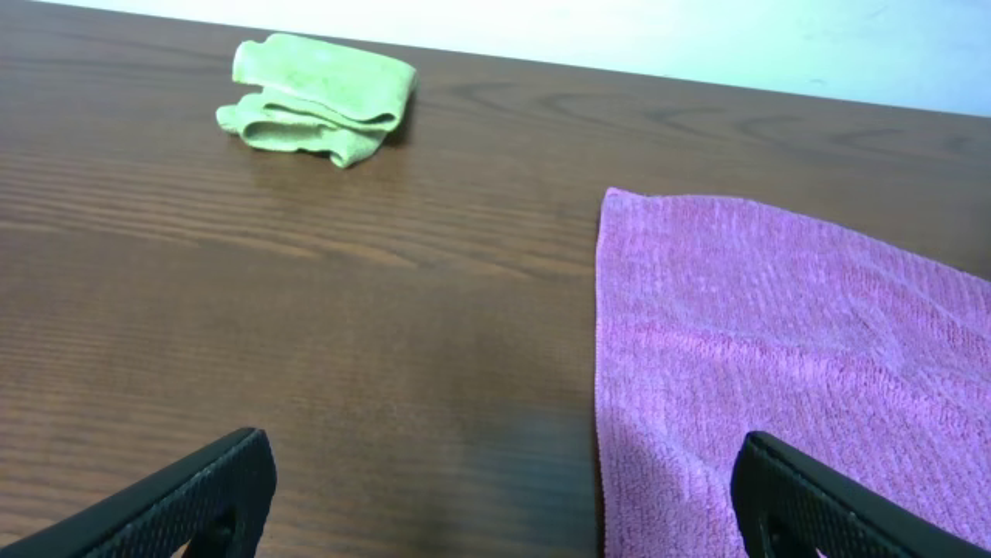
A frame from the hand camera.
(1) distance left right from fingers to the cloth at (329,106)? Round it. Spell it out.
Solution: left thirteen centimetres
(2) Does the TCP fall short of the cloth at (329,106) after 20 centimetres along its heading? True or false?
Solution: true
